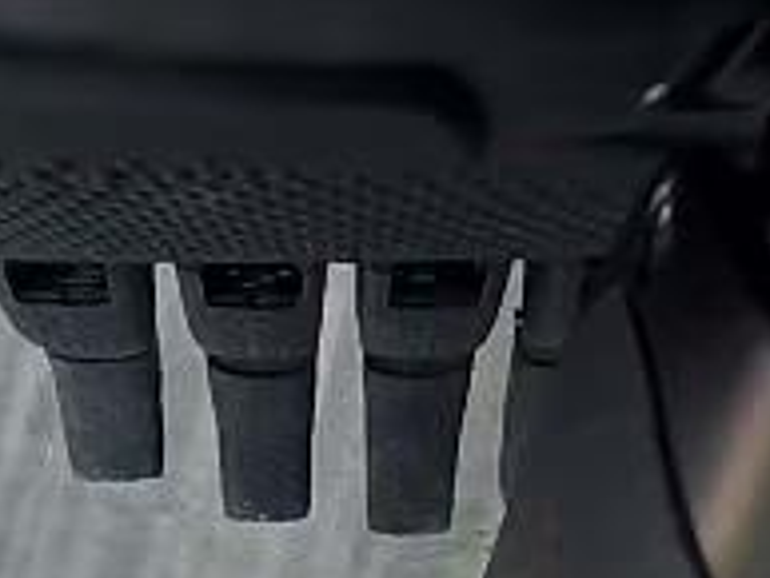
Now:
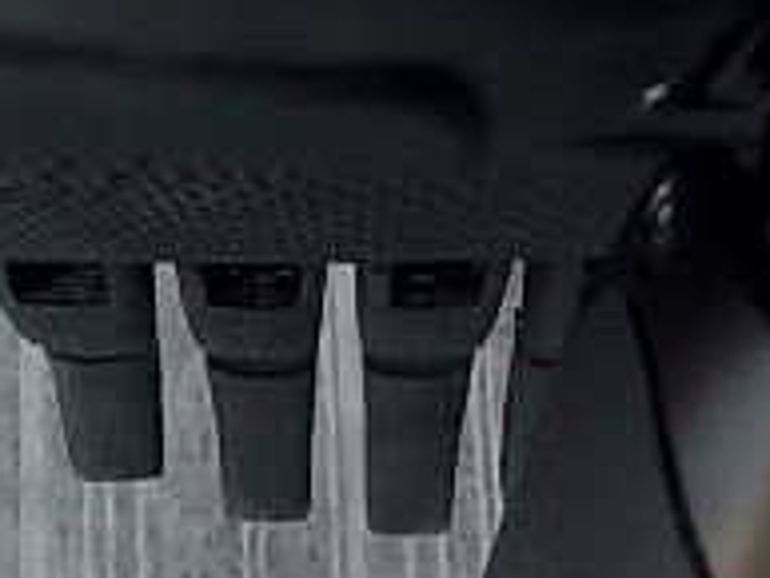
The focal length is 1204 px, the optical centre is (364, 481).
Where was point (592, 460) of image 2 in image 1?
on the gripper
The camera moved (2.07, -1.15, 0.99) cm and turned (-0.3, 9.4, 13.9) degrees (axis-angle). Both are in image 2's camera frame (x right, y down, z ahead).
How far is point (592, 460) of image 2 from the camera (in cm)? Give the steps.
In image 1: it moves with the camera, so can't triangulate
Depth ≈ 6.3 cm
